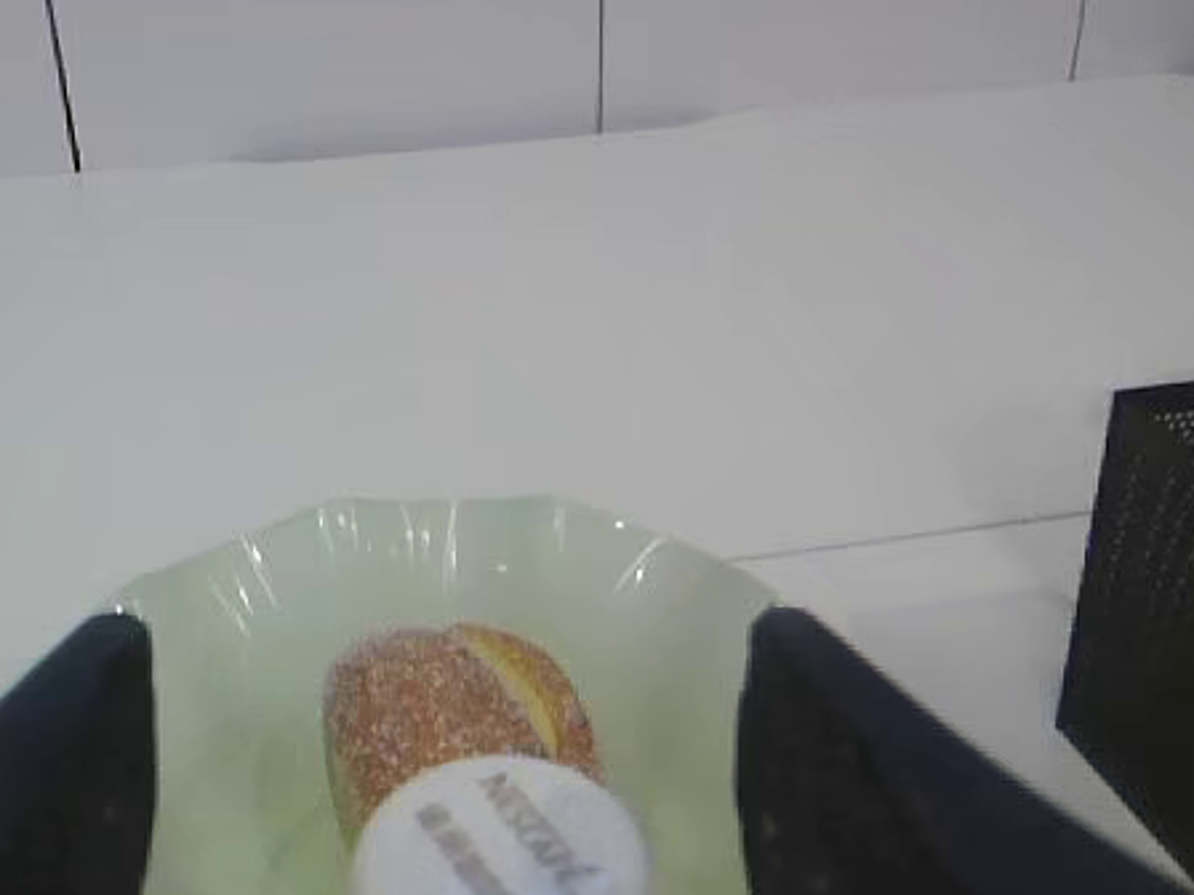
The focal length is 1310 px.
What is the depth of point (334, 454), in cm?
56.6
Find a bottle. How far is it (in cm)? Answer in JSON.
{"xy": [502, 875], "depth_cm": 13.4}
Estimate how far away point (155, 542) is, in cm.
50.9
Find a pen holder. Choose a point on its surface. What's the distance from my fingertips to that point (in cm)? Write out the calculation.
Where the fingertips would meet: pixel (447, 704), depth: about 12.0 cm
Pen holder: pixel (1171, 661), depth: about 33.3 cm
Forward = object depth - fingertip depth = 33.3 - 12.0 = 21.3 cm
Right of the fingertips: about 18.6 cm
Down from the fingertips: about 4.4 cm
Distance = sqrt(forward^2 + right^2 + down^2) = sqrt(21.3^2 + 18.6^2 + 4.4^2) = 28.6 cm
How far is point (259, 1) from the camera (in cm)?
92.7
